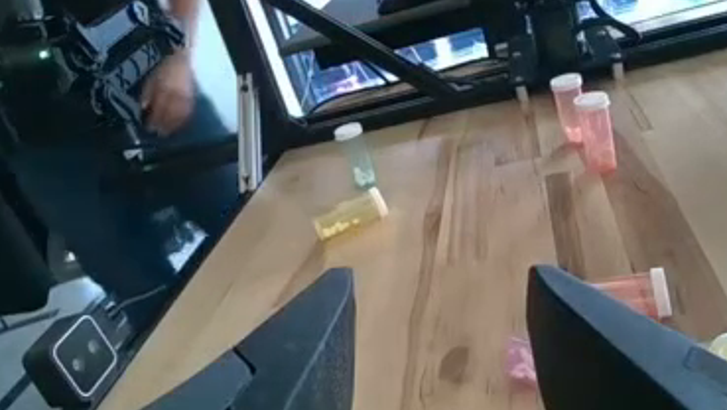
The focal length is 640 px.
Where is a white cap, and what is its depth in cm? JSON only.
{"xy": [349, 131], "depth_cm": 64.0}
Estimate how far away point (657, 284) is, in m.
0.360
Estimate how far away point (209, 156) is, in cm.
86.3
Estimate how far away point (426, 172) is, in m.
0.618
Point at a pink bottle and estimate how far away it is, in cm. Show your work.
Location: (595, 101)
Edges: (591, 93), (600, 172)
Apparent size = sqrt((600 - 591)**2 + (172 - 93)**2) = 80 px
True size ~ 6.5 cm
Depth = focal length * true size / apparent size = 640 * 6.5 / 80 = 52.0 cm
